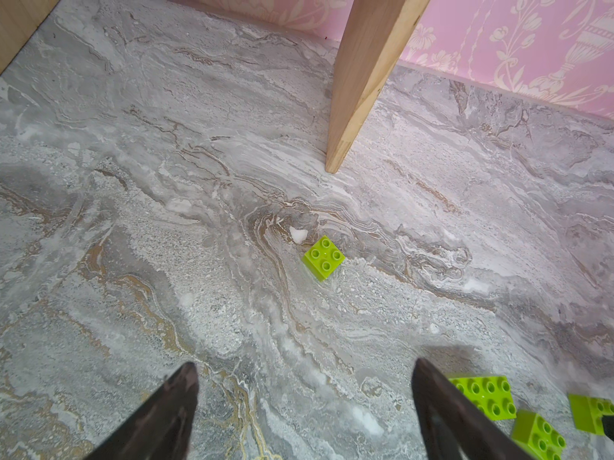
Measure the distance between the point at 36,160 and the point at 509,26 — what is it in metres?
0.663

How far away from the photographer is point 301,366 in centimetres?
24.5

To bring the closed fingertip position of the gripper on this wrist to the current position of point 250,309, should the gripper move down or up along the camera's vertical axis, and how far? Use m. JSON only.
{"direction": "down", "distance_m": 0.023}

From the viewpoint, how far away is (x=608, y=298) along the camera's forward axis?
354mm

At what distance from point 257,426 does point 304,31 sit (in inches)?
20.65

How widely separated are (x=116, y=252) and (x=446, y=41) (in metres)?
0.563

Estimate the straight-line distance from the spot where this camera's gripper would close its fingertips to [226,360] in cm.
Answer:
16.7

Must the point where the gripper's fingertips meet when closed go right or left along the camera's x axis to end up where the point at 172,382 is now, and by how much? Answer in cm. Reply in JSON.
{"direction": "left", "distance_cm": 4.2}

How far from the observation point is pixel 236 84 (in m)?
0.348

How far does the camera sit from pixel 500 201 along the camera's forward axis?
0.376 m

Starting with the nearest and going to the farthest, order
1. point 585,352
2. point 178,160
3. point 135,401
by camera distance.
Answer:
point 135,401 < point 178,160 < point 585,352

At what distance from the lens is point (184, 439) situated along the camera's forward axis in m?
0.085

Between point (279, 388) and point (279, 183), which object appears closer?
point (279, 388)

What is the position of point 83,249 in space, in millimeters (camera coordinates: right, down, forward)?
(-207, 17, 239)

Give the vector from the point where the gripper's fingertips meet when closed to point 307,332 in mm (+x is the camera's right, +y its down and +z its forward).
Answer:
(1, 46, 161)

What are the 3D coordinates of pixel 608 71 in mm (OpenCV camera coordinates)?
(544, -268, 463)

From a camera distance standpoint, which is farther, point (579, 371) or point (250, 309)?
point (579, 371)

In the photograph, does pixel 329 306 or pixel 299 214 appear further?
pixel 299 214

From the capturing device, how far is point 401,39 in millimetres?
180

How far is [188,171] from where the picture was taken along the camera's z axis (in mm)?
289

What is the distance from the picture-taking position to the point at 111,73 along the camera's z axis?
31.2 centimetres

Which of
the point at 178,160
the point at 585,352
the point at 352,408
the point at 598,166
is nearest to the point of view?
the point at 352,408

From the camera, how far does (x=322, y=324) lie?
0.861 ft

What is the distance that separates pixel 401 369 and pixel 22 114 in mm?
468

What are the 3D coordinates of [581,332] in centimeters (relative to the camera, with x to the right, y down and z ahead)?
(34.5, 12.0, 32.7)

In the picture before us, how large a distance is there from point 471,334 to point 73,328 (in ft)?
1.280

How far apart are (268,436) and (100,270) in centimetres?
20.3
